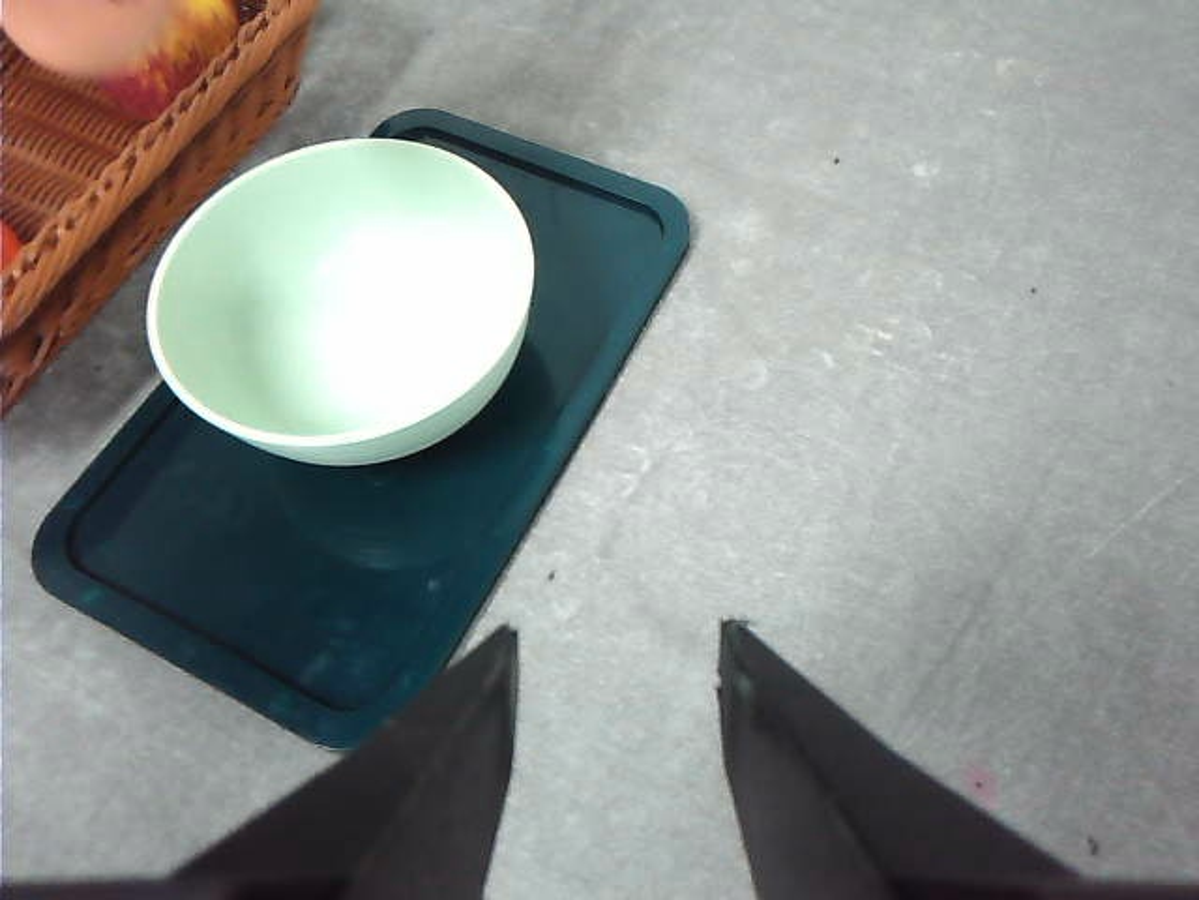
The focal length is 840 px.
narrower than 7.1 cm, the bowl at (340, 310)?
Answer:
Nope
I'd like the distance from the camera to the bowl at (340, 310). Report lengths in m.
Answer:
0.350
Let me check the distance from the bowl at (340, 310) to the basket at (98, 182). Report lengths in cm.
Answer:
9.3
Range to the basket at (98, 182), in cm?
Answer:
30.8
